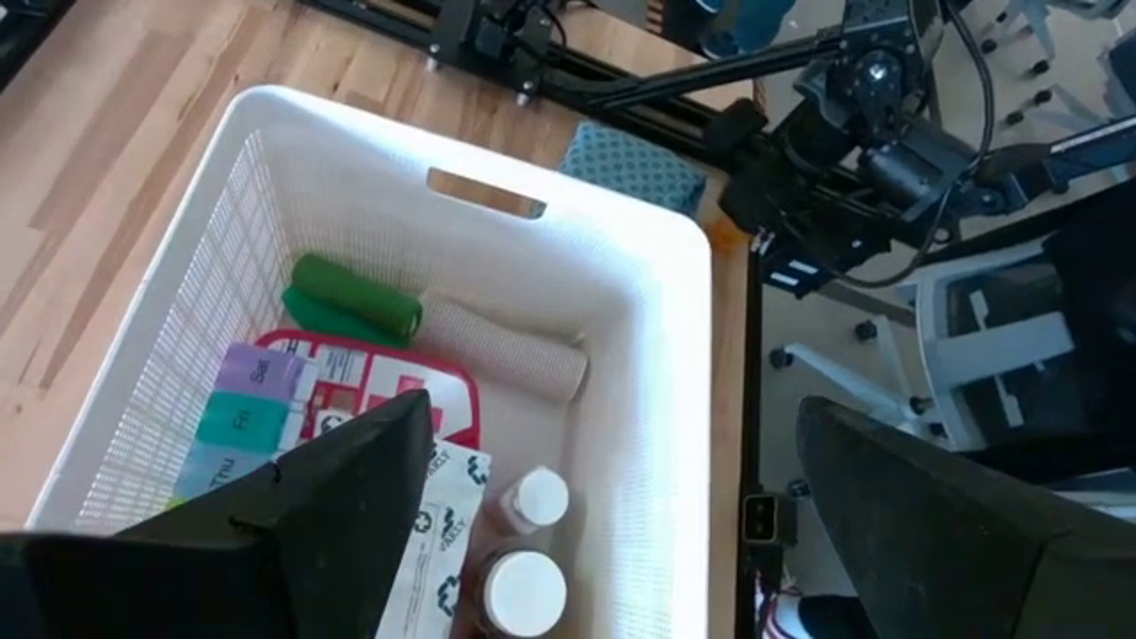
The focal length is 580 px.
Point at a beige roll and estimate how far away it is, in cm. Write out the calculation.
Position in the image: (506, 347)
Opposite edges: (423, 322), (582, 384)
Span in the image = sqrt((582 - 423)^2 + (384 - 322)^2) = 171 px
Actual span: about 14.6 cm
Distance from the camera = focal length * actual span / span in the image = 580 * 14.6 / 171 = 49.5 cm
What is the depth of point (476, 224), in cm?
41.1
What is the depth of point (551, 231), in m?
0.411
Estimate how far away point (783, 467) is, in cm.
157.2
